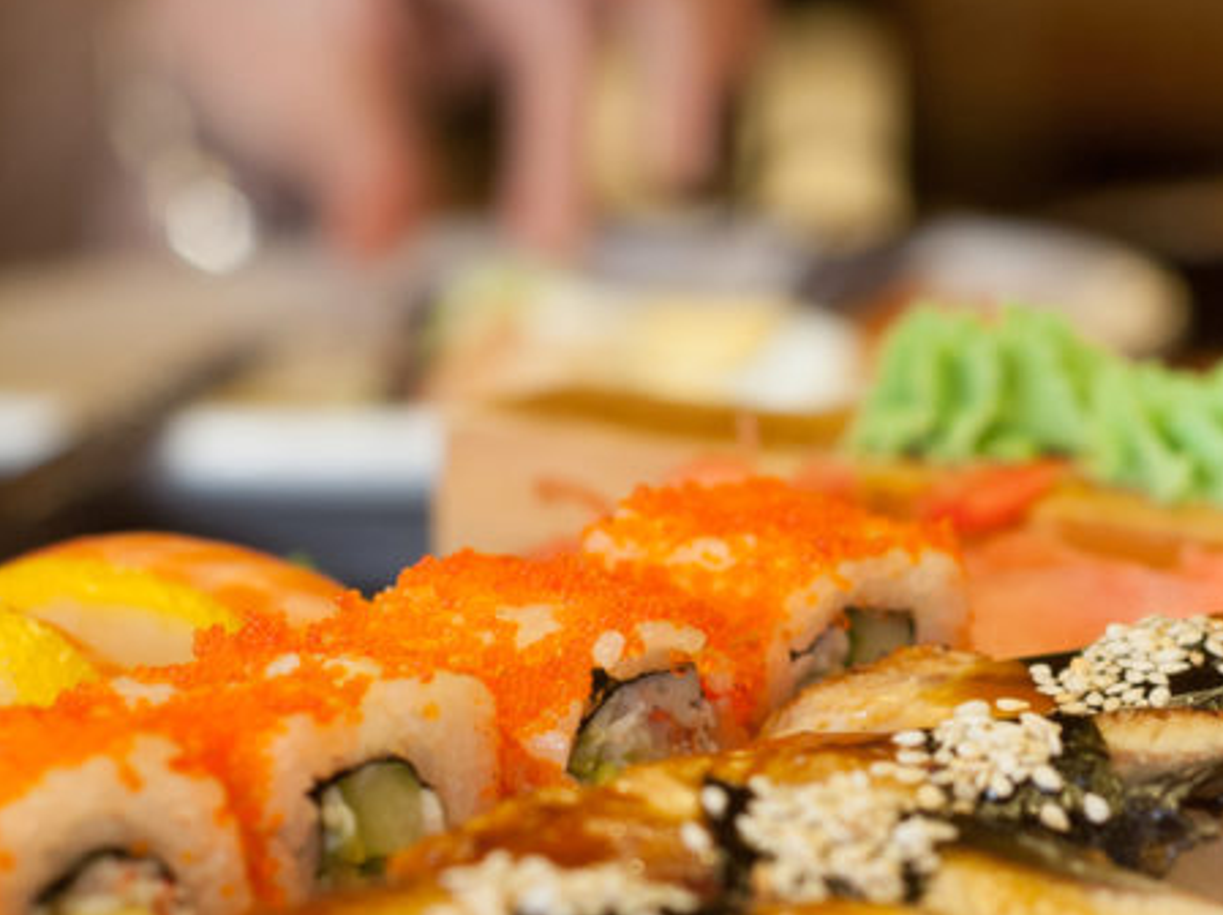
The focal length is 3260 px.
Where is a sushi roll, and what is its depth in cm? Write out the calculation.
Position in the image: (565, 657)
Opposite edges: (347, 608), (750, 701)
Size in pixels = √((750 - 347)² + (701 - 608)²) = 414 px
True size ≈ 4.0 cm
Distance from the camera = focal length · true size / size in pixels = 3260 · 4.0 / 414 = 31.5 cm
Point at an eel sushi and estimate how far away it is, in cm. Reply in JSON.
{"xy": [1218, 663], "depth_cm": 30.5}
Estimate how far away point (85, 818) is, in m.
0.272
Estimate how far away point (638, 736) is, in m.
0.314
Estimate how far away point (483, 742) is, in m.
0.301
